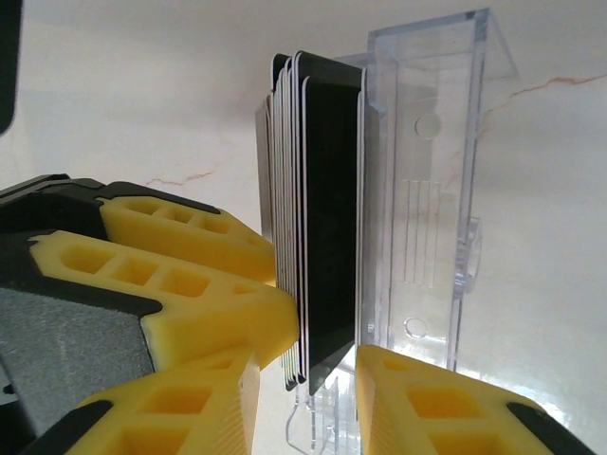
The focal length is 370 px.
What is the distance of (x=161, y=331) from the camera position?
7.6cm

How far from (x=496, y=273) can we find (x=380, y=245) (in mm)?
54

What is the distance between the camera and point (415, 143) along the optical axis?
17.0 cm

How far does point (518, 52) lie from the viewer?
0.142 meters

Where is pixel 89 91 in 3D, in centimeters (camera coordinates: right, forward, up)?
(-16.8, 29.3, 10.8)

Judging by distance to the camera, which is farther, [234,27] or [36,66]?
[36,66]

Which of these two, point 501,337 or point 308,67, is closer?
point 308,67

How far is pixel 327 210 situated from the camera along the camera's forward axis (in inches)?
3.96

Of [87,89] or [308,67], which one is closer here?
[308,67]

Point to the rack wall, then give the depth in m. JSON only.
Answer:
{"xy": [427, 190], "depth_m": 0.172}

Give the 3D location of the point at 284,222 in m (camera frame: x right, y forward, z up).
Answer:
(-0.005, 0.102, 0.001)

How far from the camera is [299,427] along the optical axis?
0.254 metres

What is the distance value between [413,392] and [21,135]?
445 millimetres

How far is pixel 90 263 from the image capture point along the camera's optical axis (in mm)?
91

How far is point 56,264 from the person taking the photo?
0.268 ft

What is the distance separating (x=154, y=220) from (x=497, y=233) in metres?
0.139

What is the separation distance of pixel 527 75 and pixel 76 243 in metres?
0.164

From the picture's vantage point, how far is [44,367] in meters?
0.078
